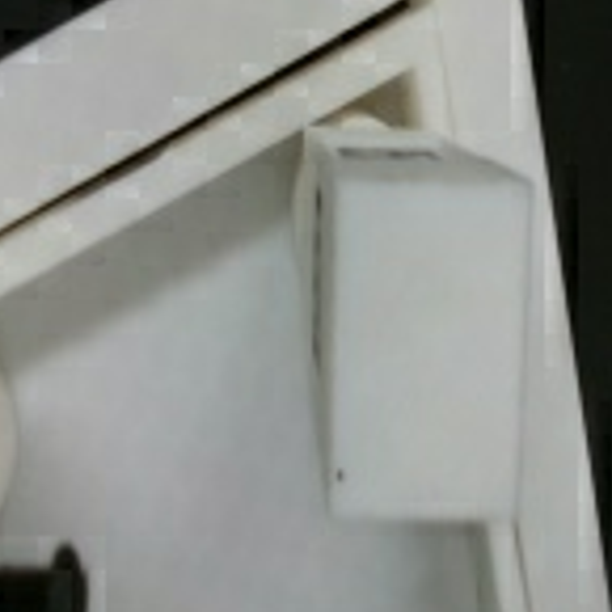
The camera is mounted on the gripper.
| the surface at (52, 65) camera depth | 15.2 cm |
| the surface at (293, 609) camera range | 20.2 cm |
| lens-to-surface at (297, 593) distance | 20.1 cm |
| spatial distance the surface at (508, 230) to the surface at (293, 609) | 12.2 cm |
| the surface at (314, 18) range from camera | 15.5 cm |
